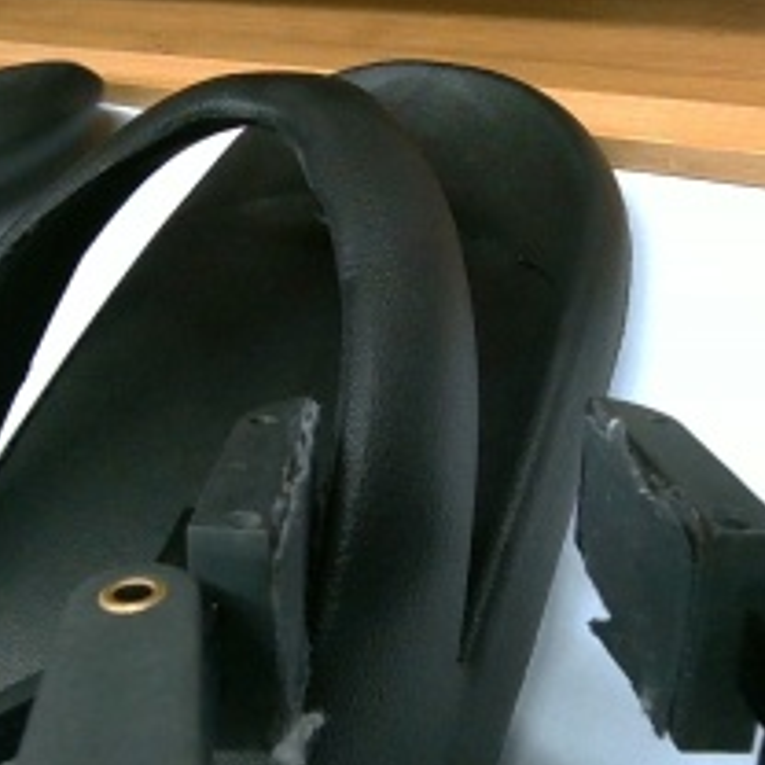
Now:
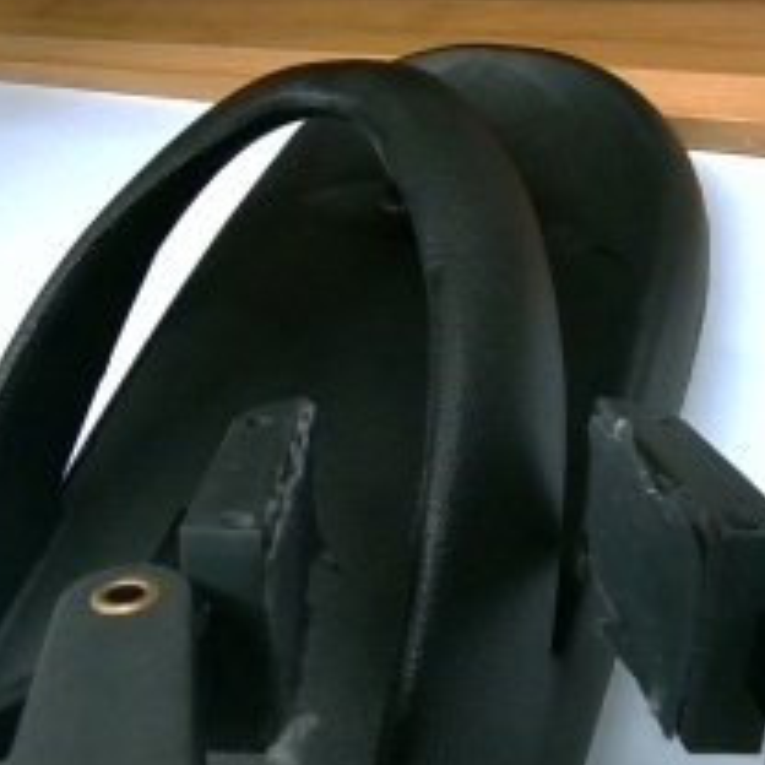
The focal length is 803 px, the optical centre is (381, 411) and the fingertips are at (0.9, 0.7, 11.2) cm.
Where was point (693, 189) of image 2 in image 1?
[617, 207]
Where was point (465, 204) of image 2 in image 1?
[383, 215]
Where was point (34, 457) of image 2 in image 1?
out of view
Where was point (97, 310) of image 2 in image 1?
[16, 315]
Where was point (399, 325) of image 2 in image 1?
[325, 335]
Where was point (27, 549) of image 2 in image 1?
out of view
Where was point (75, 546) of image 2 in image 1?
out of view
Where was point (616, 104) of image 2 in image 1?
[546, 123]
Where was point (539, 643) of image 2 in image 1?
[446, 651]
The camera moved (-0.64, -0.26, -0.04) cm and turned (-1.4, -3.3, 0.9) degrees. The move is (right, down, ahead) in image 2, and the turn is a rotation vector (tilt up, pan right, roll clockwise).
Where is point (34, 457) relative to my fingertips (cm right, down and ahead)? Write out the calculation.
In image 1: out of view, so can't triangulate
Estimated depth ~ 16.9 cm
Right of the camera = (x - centre x) * depth / focal length = (34 - 381) * 16.9 / 803 = -7.3 cm
Down from the camera = (y - centre y) * depth / focal length = (457 - 411) * 16.9 / 803 = 1.0 cm
From the fingertips = (right, down, depth) - fingertips = (-7.3, 1.0, 16.9) - (0.9, 0.7, 11.2) = (-8.2, 0.3, 5.7) cm
Between the fingers? no
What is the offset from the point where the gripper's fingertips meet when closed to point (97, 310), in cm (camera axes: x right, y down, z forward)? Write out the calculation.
In image 1: (16, 315)
Lens distortion: small
With the camera's turn undone = (16, 315) rotated by (1.4, 3.3, -0.9) degrees = (68, 303)
Shift in x = 68 - 97 = -29 px
Pixels from centre = 68 - 381 = -313 px
Depth = (focal length * move right - pixels from centre * move ahead) / shift = (803 * (-0.64) - (-313) * (-0.04)) / (-29) = (-513.92 - 12.52) / (-29) = -526.44 / (-29) = 18.2 cm
Right of the camera = (x - centre x) * depth / focal length = (97 - 381) * 18.2 / 803 = -6.4 cm
Down from the camera = (y - centre y) * depth / focal length = (310 - 411) * 18.2 / 803 = -2.3 cm
From the fingertips = (right, down, depth) - fingertips = (-6.4, -2.3, 18.2) - (0.9, 0.7, 11.2) = (-7.3, -3.0, 7.0) cm
Between the fingers? no
